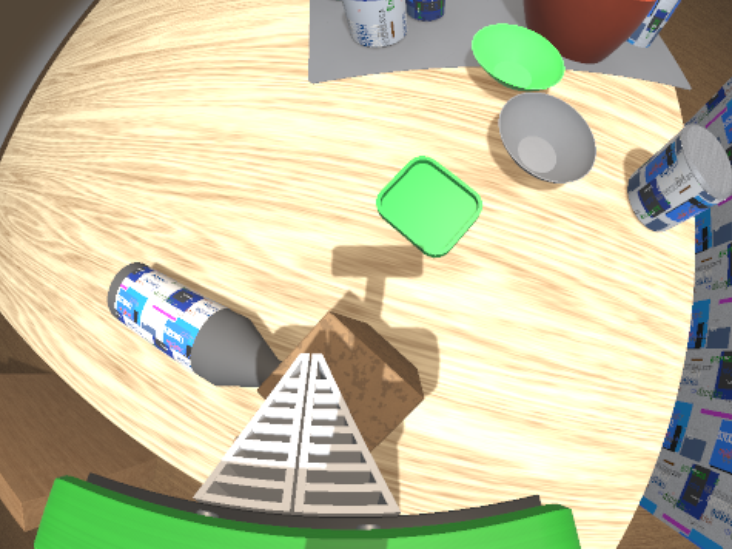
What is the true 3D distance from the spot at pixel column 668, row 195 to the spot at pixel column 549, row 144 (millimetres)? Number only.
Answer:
136
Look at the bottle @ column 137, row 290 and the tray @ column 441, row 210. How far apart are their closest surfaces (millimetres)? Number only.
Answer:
145
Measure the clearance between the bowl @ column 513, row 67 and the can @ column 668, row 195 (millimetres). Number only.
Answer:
123
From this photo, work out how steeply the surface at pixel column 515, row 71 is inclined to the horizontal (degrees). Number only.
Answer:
2
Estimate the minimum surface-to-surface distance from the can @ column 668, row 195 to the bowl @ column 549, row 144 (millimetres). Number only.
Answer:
62
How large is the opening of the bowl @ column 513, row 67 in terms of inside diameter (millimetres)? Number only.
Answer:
103
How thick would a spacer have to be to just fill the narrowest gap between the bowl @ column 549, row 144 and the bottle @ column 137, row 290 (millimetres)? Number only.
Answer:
255
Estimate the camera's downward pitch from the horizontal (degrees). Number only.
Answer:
77
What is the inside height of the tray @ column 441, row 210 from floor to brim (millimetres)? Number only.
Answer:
8
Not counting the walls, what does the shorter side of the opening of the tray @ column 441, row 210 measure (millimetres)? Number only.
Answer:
68
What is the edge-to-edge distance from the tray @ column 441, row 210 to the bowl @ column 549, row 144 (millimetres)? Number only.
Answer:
46
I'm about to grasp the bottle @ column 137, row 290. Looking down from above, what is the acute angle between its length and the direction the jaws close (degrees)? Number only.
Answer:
23
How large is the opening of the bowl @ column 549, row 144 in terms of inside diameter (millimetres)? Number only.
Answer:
100
